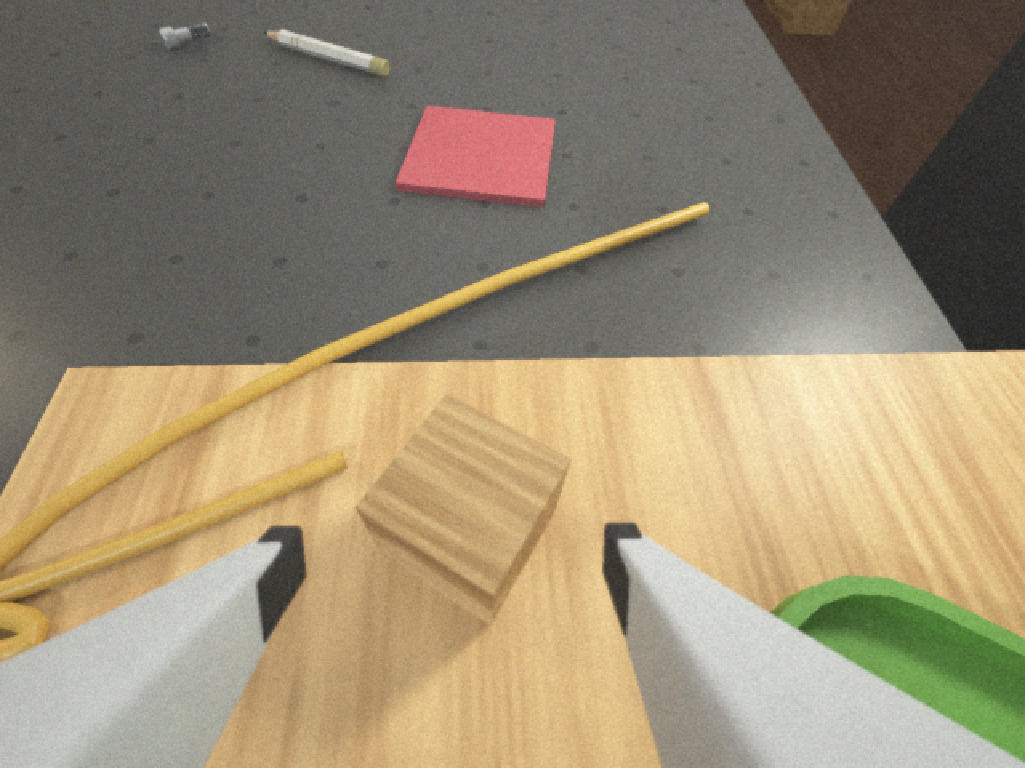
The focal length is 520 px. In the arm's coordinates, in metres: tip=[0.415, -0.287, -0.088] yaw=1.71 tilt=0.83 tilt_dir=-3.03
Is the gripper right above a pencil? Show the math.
Pencil: pixel (330, 52)
Where the gripper would land, going straight down: (457, 562)
Gap right in the picture ~ -0.098 m
Gap up in the picture ~ 0.342 m
Picture right, in the arm's axes = (cos(yaw), sin(yaw)) = (cos(1.71), sin(1.71)) = (-0.139, 0.990)
Picture up, in the arm's axes = (-sin(yaw), cos(yaw)) = (-0.990, -0.139)
Move = gap right * picture right + gap up * picture up = -0.098 * (-0.139, 0.990) + 0.342 * (-0.990, -0.139) = (-0.325, -0.145) m
Goal = tip + move = (0.415, -0.287) + (-0.325, -0.145) = (0.090, -0.432) m
Distance to move = sqrt((-0.325)**2 + (-0.145)**2) = 0.356 m
Lined up (within 0.02 m)? 0.356 >= 0.02, so no
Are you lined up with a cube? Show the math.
Cube: pixel (465, 504)
Where the gripper would land, going straight down: (457, 562)
Gap right in the picture ~ 0.001 m
Gap up in the picture ~ 0.015 m
Picture right, in the arm's axes = (cos(yaw), sin(yaw)) = (cos(1.71), sin(1.71)) = (-0.139, 0.990)
Picture up, in the arm's axes = (-sin(yaw), cos(yaw)) = (-0.990, -0.139)
Move = gap right * picture right + gap up * picture up = 0.001 * (-0.139, 0.990) + 0.015 * (-0.990, -0.139) = (-0.015, -0.001) m
Goal = tip + move = (0.415, -0.287) + (-0.015, -0.001) = (0.400, -0.288) m
Distance to move = sqrt((-0.015)**2 + (-0.001)**2) = 0.015 m
Lined up (within 0.02 m)? 0.015 < 0.02, so yes
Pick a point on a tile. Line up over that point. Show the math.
Tile: pixel (479, 156)
Where the gripper would land, going straight down: (457, 562)
Gap right in the picture ~ 0.002 m
Gap up in the picture ~ 0.233 m
Picture right, in the arm's axes = (cos(yaw), sin(yaw)) = (cos(1.71), sin(1.71)) = (-0.139, 0.990)
Picture up, in the arm's axes = (-sin(yaw), cos(yaw)) = (-0.990, -0.139)
Move = gap right * picture right + gap up * picture up = 0.002 * (-0.139, 0.990) + 0.233 * (-0.990, -0.139) = (-0.231, -0.030) m
Goal = tip + move = (0.415, -0.287) + (-0.231, -0.030) = (0.184, -0.317) m
Distance to move = sqrt((-0.231)**2 + (-0.030)**2) = 0.233 m
Lined up already (within 0.02 m)? 0.233 >= 0.02, so no
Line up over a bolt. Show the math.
Bolt: pixel (183, 36)
Where the gripper would land, going straight down: (457, 562)
Gap right in the picture ~ -0.197 m
Gap up in the picture ~ 0.357 m
Picture right, in the arm's axes = (cos(yaw), sin(yaw)) = (cos(1.71), sin(1.71)) = (-0.139, 0.990)
Picture up, in the arm's axes = (-sin(yaw), cos(yaw)) = (-0.990, -0.139)
Move = gap right * picture right + gap up * picture up = -0.197 * (-0.139, 0.990) + 0.357 * (-0.990, -0.139) = (-0.326, -0.245) m
Goal = tip + move = (0.415, -0.287) + (-0.326, -0.245) = (0.089, -0.532) m
Distance to move = sqrt((-0.326)**2 + (-0.245)**2) = 0.408 m
Lined up already (within 0.02 m)? 0.408 >= 0.02, so no
